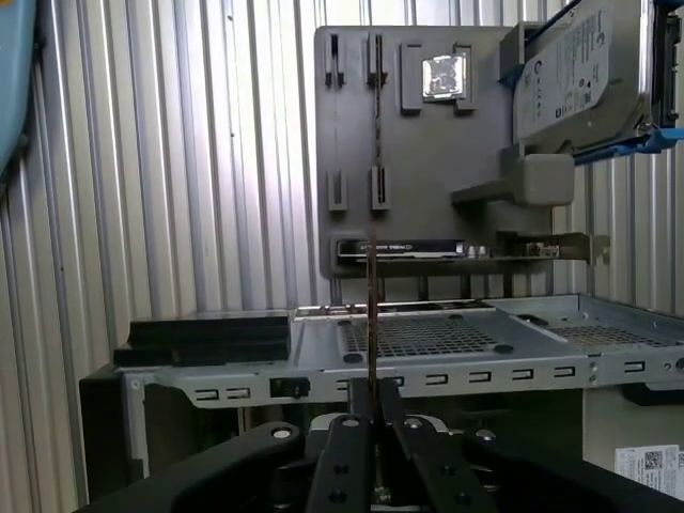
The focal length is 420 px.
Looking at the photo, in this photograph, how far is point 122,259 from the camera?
36.1 centimetres

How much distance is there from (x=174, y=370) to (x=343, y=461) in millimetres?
146

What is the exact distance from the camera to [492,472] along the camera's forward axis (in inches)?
3.94

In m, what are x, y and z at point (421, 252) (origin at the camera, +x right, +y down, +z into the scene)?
(0.055, -0.006, 0.295)

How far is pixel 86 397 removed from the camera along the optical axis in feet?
0.663

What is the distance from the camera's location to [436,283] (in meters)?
0.379

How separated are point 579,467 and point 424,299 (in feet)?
0.949

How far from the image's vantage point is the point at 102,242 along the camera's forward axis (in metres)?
0.359

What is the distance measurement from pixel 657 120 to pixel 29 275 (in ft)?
1.529

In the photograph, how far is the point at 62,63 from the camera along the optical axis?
1.141 feet

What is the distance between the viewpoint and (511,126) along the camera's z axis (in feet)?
1.196

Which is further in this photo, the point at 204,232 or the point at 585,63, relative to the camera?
the point at 204,232

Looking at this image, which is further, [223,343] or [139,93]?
[139,93]

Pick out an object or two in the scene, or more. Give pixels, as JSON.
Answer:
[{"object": "ram", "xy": [372, 311]}]

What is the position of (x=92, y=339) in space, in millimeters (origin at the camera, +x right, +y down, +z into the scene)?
(-218, 68, 365)

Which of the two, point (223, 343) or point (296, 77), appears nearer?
point (223, 343)

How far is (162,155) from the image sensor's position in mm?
358

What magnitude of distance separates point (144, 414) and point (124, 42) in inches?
12.06
